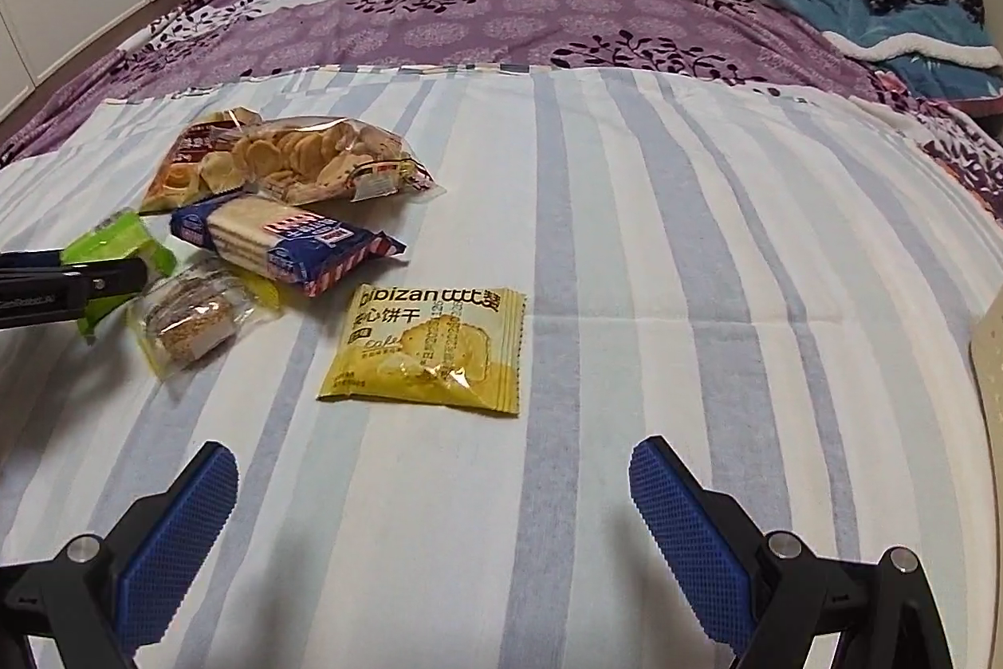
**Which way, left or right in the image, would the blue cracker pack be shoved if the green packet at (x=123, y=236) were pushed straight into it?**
right

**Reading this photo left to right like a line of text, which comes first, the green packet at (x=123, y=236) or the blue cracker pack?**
the green packet

